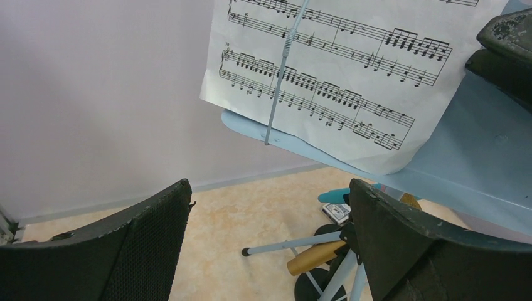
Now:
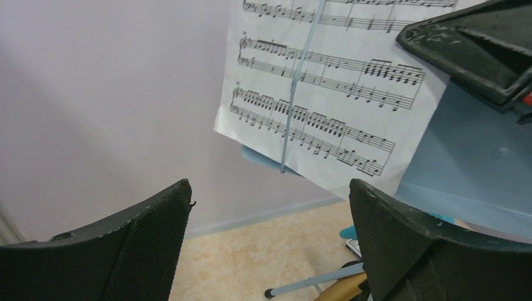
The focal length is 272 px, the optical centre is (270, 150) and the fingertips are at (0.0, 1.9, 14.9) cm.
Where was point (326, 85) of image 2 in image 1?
[339, 52]
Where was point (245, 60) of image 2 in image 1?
[236, 16]
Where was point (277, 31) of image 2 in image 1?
out of view
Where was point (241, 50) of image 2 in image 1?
[231, 3]
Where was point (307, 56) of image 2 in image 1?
[314, 16]
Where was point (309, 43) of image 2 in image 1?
[317, 2]
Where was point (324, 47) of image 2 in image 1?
[335, 7]
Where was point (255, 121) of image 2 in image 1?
[253, 88]
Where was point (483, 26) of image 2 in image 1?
out of view
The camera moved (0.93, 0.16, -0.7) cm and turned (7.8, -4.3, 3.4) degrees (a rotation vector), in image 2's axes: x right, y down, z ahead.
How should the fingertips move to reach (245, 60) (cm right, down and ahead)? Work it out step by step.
Match in image 1: (236, 16)
Lens distortion: small
Without the rotation = (236, 16) rotated by (-7.8, 4.3, -3.4) degrees = (252, 62)
Parallax in x = 252 − 245 = 7 px, too small to triangulate
Depth by eye ≈ 28.0 cm
Right of the camera = (x − centre x) × depth ÷ focal length = (245 − 270) × 28.0 ÷ 272 = -2.6 cm
Down from the camera = (y − centre y) × depth ÷ focal length = (60 − 150) × 28.0 ÷ 272 = -9.3 cm
Offset = (right, down, depth) − fingertips = (-2.6, -9.3, 28.0) − (0.0, 1.9, 14.9) = (-2.6, -11.2, 13.1) cm
Between the fingers? no
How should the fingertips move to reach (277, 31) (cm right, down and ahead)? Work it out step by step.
Match in image 1: out of view, so can't triangulate
Depth by eye ≈ 25.7 cm
Right of the camera ≈ 0.7 cm
Down from the camera ≈ -11.4 cm
Offset = (right, down, depth) − fingertips = (0.7, -11.4, 25.7) − (0.0, 1.9, 14.9) = (0.7, -13.3, 10.8) cm
Between the fingers? no
